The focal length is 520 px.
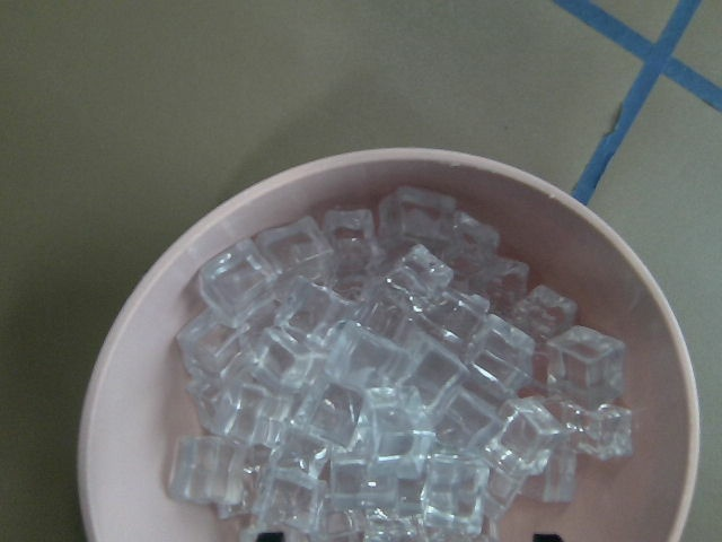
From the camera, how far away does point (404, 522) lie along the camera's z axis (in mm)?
207

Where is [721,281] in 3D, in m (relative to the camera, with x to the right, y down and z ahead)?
(0.195, 0.007, 0.281)

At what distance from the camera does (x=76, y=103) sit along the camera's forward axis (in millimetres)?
241

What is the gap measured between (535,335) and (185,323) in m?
0.140

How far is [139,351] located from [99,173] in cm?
11.1

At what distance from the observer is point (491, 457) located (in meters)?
0.209

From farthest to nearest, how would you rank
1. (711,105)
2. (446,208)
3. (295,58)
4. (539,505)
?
(711,105) > (295,58) > (539,505) > (446,208)

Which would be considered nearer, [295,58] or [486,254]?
[486,254]

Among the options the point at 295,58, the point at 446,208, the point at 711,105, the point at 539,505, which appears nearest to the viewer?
the point at 446,208

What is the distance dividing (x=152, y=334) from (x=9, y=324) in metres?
0.116

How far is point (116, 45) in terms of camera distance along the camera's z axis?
241mm

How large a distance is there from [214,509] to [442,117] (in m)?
0.206

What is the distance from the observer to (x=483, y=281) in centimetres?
21.2

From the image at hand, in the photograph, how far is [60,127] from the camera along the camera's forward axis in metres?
0.242

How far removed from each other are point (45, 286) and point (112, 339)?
12.2 centimetres

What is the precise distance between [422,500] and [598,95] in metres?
0.212

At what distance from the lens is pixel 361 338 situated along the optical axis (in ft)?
0.653

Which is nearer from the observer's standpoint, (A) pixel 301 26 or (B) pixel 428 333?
(B) pixel 428 333

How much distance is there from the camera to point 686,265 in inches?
10.95

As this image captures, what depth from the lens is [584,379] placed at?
19.9cm

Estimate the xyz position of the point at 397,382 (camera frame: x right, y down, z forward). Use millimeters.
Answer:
(14, 44, 202)

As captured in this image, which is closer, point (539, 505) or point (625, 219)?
point (539, 505)

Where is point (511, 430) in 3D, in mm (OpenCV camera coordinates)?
(60, 64, 207)
